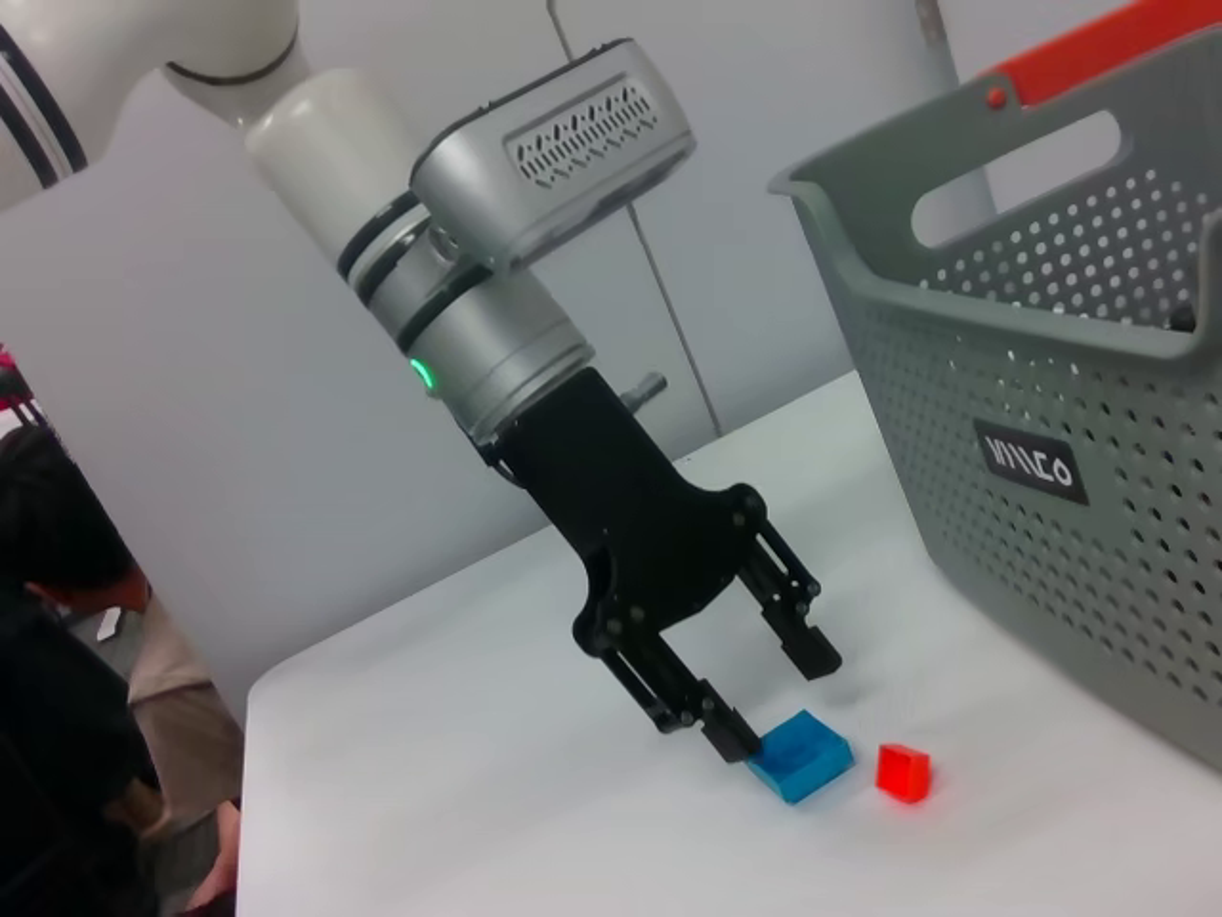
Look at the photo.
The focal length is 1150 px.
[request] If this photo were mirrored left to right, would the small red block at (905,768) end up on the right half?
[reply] no
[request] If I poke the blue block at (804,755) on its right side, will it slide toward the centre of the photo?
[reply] yes
